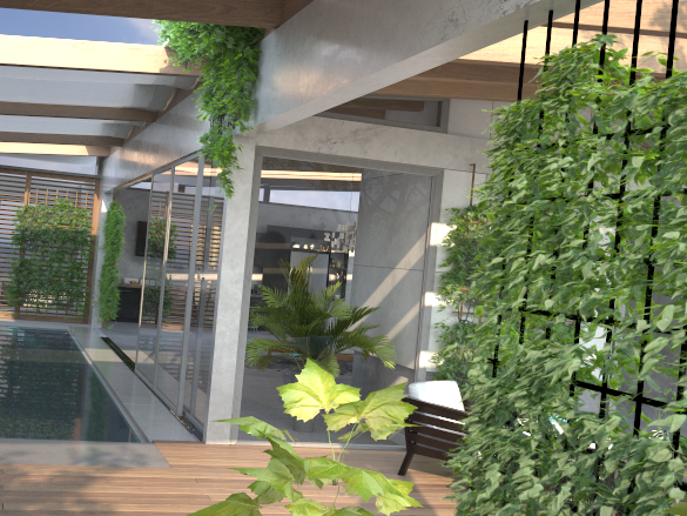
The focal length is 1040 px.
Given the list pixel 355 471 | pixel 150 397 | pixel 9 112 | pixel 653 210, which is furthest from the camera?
pixel 9 112

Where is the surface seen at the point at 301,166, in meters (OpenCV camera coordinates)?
(-0.38, -0.82, 9.38)

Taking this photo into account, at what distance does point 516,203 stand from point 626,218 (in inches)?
25.5

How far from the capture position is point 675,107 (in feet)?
10.4

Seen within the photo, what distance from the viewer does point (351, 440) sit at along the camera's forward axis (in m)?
9.57

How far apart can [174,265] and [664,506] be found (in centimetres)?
913

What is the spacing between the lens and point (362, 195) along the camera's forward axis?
31.4 ft

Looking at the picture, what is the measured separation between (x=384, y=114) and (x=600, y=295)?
6.39m

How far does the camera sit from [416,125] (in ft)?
31.7

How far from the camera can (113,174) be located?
19300mm

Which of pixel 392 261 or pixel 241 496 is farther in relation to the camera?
pixel 392 261

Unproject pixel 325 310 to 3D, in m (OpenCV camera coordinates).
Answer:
(-0.16, 0.48, 9.47)

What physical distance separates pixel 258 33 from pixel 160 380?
502 centimetres

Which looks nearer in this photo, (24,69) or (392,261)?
(392,261)

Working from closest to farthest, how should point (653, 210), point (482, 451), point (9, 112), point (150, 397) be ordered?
point (653, 210)
point (482, 451)
point (150, 397)
point (9, 112)

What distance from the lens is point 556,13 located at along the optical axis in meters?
4.07

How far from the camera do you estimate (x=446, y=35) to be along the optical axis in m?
4.72

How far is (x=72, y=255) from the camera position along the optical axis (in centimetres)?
2166

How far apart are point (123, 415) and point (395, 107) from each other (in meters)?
4.25

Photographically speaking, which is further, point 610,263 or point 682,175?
point 610,263

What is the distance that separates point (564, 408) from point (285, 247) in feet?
19.5

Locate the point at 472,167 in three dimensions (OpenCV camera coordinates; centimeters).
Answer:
(122, -85, 983)

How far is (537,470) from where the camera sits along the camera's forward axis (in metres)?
3.81
